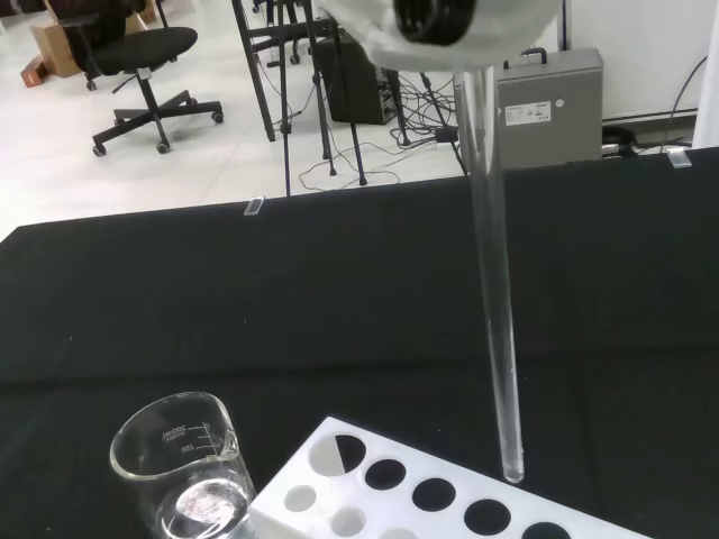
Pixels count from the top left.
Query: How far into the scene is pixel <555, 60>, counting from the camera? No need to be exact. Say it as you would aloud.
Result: Two hundred nineteen centimetres
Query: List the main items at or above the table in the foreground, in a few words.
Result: Glass beaker, white rack with round holes, clear glass tube
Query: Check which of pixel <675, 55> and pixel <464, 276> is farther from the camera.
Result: Pixel <675, 55>
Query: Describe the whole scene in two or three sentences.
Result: A clear glass tube hangs down from a gripper over a black-covered table, above a white rack with round holes. A clear glass beaker with markings stands to the left of the rack. Behind the table, a pale floor holds a black office chair, cardboard boxes, stands with cables and a grey case.
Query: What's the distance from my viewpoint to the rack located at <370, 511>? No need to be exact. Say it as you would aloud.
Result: Thirty-four centimetres
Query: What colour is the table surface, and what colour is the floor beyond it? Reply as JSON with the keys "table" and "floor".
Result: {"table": "black", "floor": "white"}
